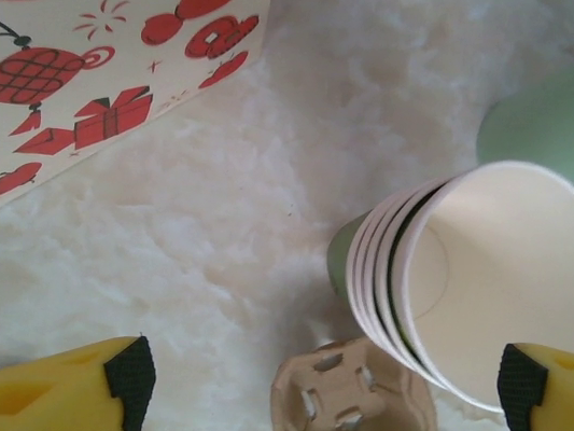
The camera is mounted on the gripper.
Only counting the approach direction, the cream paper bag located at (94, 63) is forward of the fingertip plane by 12.2 centimetres.
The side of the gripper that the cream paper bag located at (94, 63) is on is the left.
